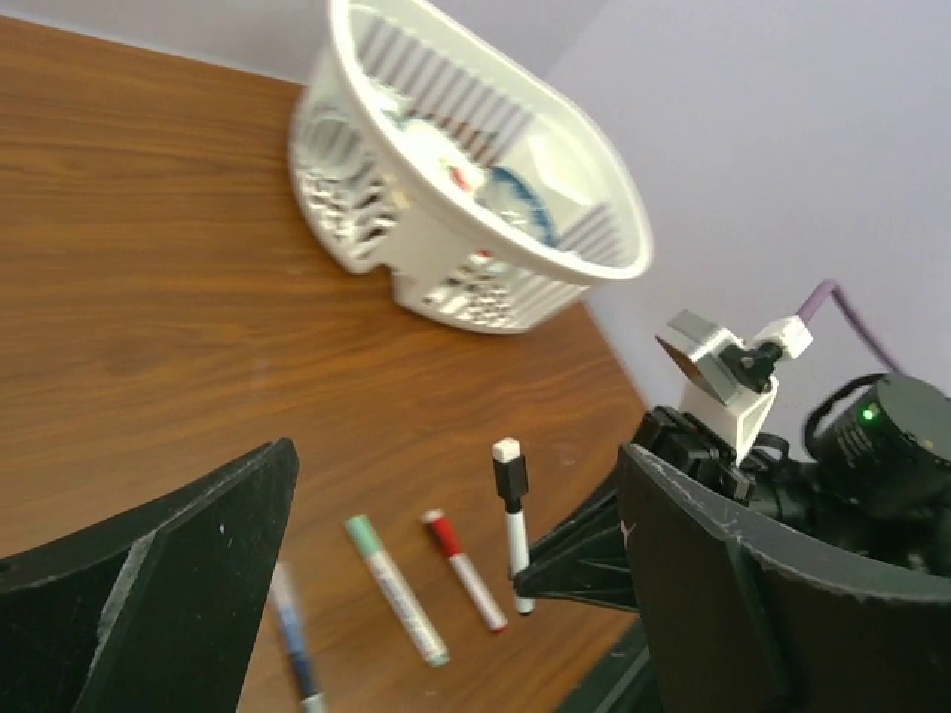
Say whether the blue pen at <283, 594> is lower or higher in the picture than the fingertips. lower
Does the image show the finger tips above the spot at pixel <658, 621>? yes
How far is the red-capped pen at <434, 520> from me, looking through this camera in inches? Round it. ~19 inches
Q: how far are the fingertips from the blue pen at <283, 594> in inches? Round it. ~11 inches
